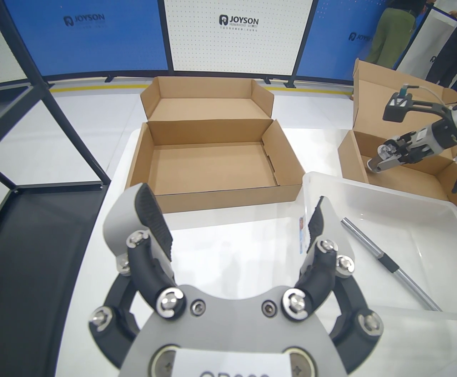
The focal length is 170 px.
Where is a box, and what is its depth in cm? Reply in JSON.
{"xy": [210, 147], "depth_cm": 47.3}
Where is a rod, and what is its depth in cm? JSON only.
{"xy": [386, 261], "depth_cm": 29.0}
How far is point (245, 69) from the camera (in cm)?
186.7
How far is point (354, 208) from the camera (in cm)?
35.2
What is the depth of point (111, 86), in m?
1.727
